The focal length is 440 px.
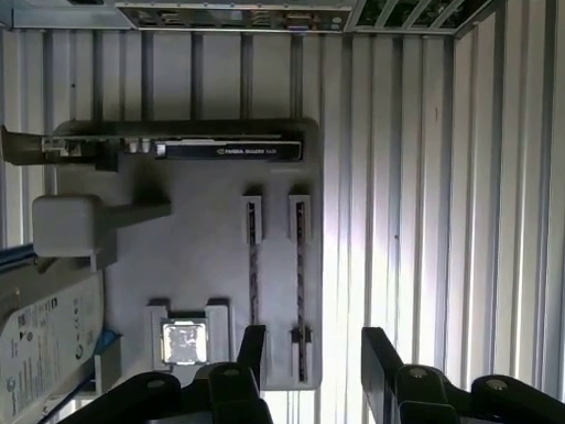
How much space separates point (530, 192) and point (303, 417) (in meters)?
0.259

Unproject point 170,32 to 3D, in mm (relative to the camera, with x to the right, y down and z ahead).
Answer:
(-87, -140, 335)

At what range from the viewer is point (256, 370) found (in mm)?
122

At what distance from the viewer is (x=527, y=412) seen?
96 mm

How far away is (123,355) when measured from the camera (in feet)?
1.140

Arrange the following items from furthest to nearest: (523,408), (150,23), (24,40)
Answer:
1. (24,40)
2. (150,23)
3. (523,408)

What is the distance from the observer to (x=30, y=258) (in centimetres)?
25.4

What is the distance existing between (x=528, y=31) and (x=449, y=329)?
9.61 inches

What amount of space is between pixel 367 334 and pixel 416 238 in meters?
0.216

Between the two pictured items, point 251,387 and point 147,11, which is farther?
point 147,11

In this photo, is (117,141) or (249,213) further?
(249,213)

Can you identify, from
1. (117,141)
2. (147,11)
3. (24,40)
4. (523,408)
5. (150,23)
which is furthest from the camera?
(24,40)

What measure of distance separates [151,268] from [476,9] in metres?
0.295

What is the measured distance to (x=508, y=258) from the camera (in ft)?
1.142

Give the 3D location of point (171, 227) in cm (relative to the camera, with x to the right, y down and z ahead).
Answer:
(-8.6, 1.2, 33.9)

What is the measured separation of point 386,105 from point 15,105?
0.958ft

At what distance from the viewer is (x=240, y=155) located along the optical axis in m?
0.267

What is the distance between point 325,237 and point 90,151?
18.3 cm

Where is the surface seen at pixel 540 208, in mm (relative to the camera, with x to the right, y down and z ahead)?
(206, -3, 345)

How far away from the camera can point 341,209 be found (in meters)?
0.344

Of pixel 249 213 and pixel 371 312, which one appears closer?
pixel 249 213

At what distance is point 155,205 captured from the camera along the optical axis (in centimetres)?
31.0

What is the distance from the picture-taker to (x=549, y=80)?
0.337 m
